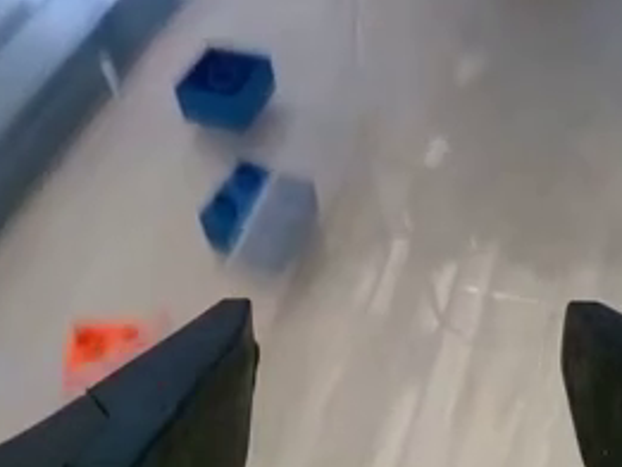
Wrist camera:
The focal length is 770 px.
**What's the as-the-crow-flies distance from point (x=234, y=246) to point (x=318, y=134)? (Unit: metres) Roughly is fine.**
0.08

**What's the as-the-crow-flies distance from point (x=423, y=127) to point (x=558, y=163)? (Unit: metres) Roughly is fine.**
0.06

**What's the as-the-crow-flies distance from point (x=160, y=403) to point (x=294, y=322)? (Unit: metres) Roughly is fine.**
0.21

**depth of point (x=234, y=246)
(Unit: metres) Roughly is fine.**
0.29

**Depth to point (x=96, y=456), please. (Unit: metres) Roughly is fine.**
0.07

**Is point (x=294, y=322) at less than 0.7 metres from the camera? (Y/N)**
Y.

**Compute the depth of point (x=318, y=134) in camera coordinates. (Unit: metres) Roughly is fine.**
0.35

